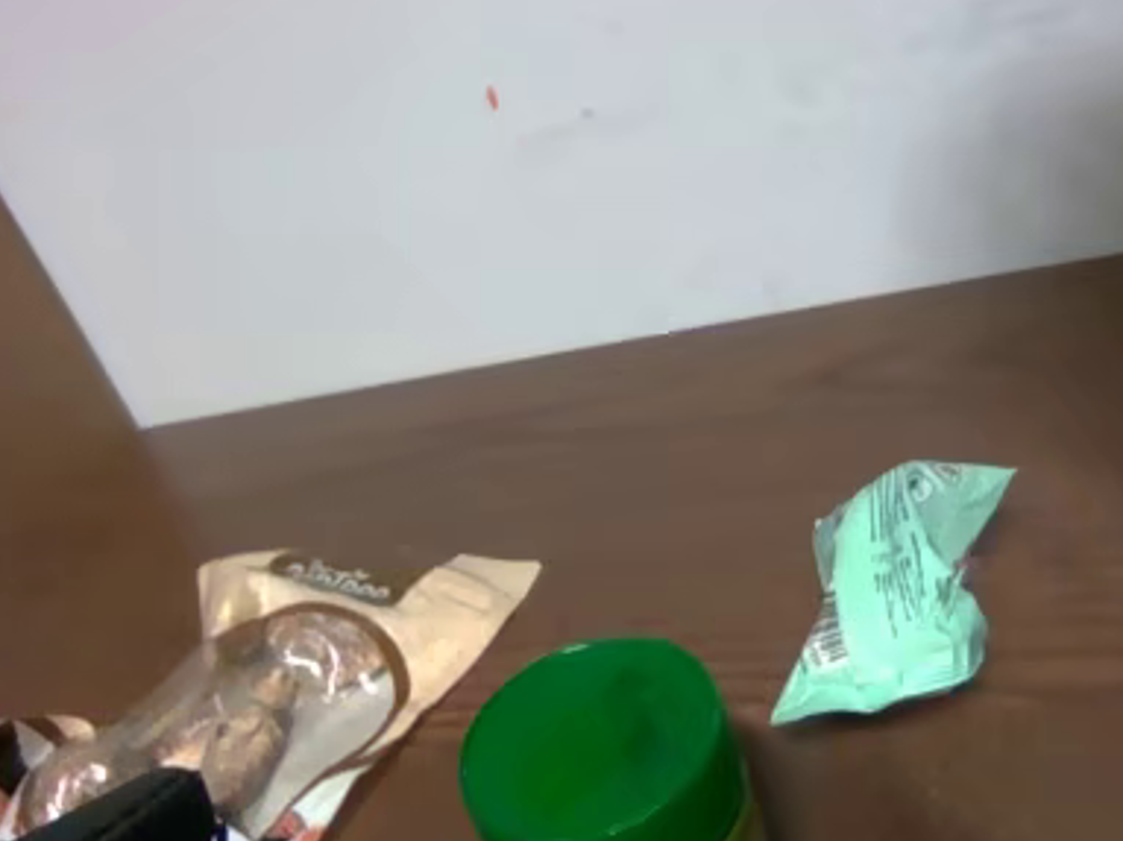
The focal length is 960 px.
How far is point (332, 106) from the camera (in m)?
0.581
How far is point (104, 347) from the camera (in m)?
0.695
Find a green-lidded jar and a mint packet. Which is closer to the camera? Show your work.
Green-lidded jar: at (605, 792), depth ≈ 21.3 cm
Mint packet: at (898, 631), depth ≈ 29.3 cm
Compare the depths: 21.3 < 29.3
Answer: green-lidded jar
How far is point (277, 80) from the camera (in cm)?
57.5
